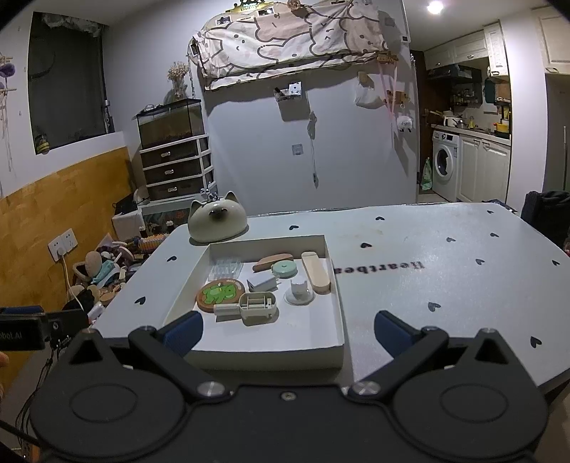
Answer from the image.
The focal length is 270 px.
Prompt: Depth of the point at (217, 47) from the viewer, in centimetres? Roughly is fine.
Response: Looks like 100 cm.

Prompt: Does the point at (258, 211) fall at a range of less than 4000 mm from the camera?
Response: yes

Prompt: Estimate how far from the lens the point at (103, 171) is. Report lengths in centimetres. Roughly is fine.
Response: Approximately 109 cm.

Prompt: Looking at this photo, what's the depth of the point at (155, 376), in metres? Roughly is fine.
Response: Maybe 0.05 m.

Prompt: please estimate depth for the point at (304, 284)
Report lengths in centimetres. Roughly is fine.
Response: It's 44 cm away.

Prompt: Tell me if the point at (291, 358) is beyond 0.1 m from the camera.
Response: yes

